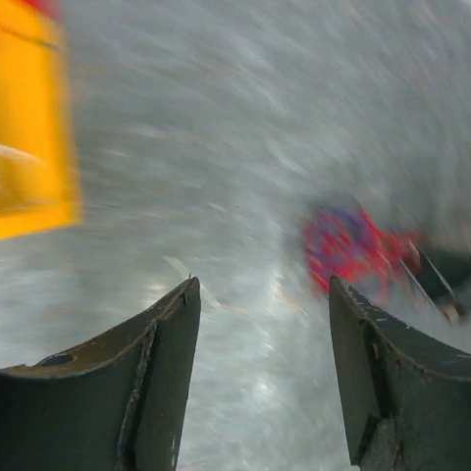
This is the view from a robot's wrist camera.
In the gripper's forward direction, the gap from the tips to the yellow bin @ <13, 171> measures 0.10 m.
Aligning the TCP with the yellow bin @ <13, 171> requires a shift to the left.
